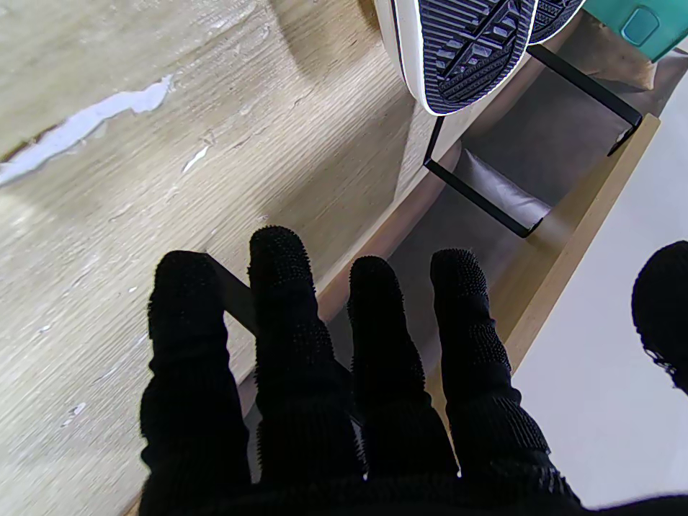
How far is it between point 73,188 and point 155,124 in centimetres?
3.2

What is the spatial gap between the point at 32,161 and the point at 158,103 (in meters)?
0.04

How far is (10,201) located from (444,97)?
168 mm

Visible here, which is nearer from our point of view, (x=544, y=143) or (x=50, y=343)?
(x=50, y=343)

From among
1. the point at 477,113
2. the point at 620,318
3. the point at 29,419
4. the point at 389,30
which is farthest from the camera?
the point at 477,113

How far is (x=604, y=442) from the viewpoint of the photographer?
401 mm

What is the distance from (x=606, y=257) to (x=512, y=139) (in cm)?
21.1

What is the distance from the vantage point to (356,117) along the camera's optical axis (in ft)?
0.84

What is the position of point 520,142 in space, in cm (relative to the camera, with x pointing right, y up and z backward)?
(25.9, 17.0, -55.1)

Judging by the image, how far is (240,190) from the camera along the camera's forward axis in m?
0.20

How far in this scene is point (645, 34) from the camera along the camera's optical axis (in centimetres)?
36.1

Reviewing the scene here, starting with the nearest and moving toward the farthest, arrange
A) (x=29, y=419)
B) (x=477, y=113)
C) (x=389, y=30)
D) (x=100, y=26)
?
(x=100, y=26), (x=389, y=30), (x=29, y=419), (x=477, y=113)

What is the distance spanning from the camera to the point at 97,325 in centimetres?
18.4

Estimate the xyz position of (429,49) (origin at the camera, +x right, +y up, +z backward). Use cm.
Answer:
(3.3, 8.1, -14.9)

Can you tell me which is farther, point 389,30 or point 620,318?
point 620,318

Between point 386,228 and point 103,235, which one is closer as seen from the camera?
point 103,235

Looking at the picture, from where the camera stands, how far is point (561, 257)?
223 mm

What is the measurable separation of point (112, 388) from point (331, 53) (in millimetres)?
213

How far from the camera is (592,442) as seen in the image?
40.2 cm

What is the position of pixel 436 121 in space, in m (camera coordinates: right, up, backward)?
(0.097, 0.143, -0.403)

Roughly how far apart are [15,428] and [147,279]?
0.08 m

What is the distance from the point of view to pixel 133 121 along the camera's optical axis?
0.13 metres

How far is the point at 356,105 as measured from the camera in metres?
0.24
